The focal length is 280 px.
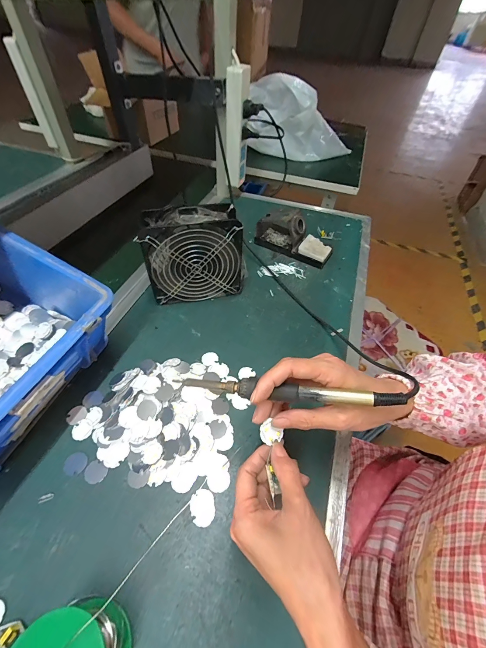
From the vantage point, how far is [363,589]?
0.35 m

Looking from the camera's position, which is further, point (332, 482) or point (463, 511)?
point (332, 482)

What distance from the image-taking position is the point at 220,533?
0.29m

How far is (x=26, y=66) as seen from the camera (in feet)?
2.16

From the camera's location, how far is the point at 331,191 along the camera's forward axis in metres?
0.85

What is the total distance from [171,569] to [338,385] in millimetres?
241

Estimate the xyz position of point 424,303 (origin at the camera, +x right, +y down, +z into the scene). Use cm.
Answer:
(104.3, -11.7, 159.8)

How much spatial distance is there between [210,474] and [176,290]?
282 millimetres

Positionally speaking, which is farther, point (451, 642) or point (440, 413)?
point (440, 413)

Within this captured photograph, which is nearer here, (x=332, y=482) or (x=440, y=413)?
(x=440, y=413)

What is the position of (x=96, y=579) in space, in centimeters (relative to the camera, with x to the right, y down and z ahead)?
(-13.9, 24.2, 26.4)

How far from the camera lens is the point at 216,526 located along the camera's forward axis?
294 mm

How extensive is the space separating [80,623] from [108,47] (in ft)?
2.83

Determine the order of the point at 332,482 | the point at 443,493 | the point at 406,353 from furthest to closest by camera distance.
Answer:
the point at 406,353 > the point at 332,482 > the point at 443,493

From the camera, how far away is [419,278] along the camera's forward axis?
1.76m

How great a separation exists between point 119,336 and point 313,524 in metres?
0.37

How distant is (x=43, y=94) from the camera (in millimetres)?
700

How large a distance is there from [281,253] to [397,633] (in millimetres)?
571

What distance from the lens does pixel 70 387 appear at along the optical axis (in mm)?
382

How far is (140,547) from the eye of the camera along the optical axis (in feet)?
0.92

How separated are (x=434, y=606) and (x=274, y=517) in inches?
5.36

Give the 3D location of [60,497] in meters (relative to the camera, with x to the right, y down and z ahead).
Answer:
(-0.200, 0.190, 0.305)

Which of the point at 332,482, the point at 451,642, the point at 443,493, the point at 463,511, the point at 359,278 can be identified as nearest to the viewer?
the point at 451,642
